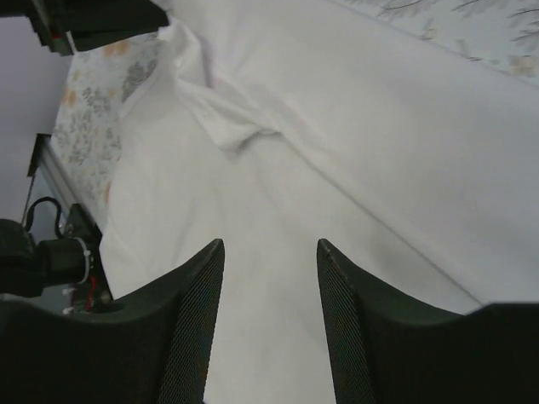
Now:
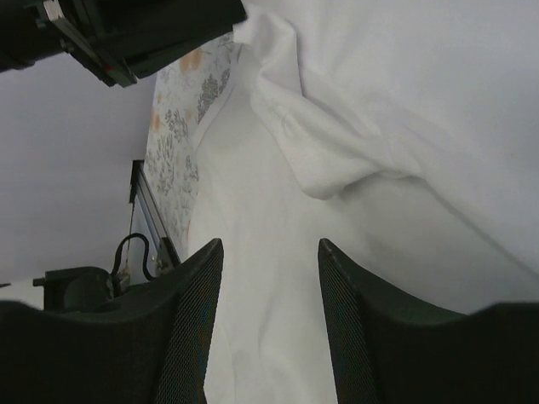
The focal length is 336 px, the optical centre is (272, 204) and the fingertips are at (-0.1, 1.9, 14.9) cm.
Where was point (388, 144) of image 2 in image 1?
[263, 114]
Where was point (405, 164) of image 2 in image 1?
[272, 125]
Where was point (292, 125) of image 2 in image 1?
[206, 107]
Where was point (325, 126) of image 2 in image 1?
[229, 104]
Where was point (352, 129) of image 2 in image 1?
[242, 107]
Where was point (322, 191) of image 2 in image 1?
[226, 144]
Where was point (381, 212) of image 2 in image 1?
[261, 158]
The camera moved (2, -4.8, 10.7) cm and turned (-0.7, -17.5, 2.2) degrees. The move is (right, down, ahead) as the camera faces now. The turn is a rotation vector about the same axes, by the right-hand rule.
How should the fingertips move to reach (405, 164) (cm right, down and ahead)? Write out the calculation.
In image 1: (272, 125)
Lens distortion: small
With the camera's turn undone = (272, 125) rotated by (0.7, 17.5, -2.2) degrees = (375, 115)
Shift in y = 115 - 164 = -49 px
Pixels from centre = 115 - 204 = -89 px
Depth = (focal length * move down - pixels from centre * move ahead) / shift = (336 * (-4.8) - (-89) * 10.7) / (-49) = (-1612.8 - (-952.3)) / (-49) = -660.5 / (-49) = 13.5 cm
Right of the camera = (x - centre x) * depth / focal length = (405 - 272) * 13.5 / 336 = 5.3 cm
Down from the camera = (y - centre y) * depth / focal length = (164 - 204) * 13.5 / 336 = -1.6 cm
Offset = (right, down, depth) - fingertips = (5.3, -1.6, 13.5) - (-0.1, 1.9, 14.9) = (5.4, -3.5, -1.4) cm
Between the fingers? no
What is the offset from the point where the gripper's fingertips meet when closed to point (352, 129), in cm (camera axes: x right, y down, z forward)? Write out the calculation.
In image 1: (242, 107)
Lens distortion: small
With the camera's turn undone = (242, 107) rotated by (0.7, 17.5, -2.2) degrees = (342, 100)
Shift in y = 100 - 129 = -29 px
Pixels from centre = 100 - 204 = -104 px
Depth = (focal length * move down - pixels from centre * move ahead) / shift = (336 * (-4.8) - (-104) * 10.7) / (-29) = (-1612.8 - (-1112.8)) / (-29) = -500 / (-29) = 17.2 cm
Right of the camera = (x - centre x) * depth / focal length = (352 - 272) * 17.2 / 336 = 4.1 cm
Down from the camera = (y - centre y) * depth / focal length = (129 - 204) * 17.2 / 336 = -3.8 cm
Offset = (right, down, depth) - fingertips = (4.1, -3.8, 17.2) - (-0.1, 1.9, 14.9) = (4.2, -5.7, 2.3) cm
Between the fingers? no
